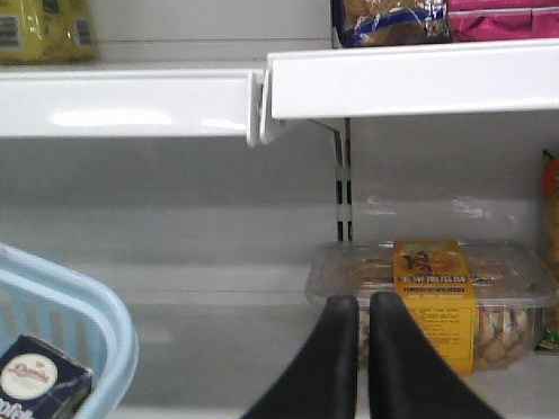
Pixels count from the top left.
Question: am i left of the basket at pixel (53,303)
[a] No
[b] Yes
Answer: a

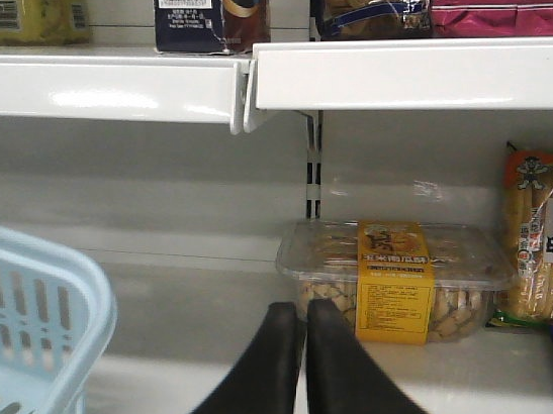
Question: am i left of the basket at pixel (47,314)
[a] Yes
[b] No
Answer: b

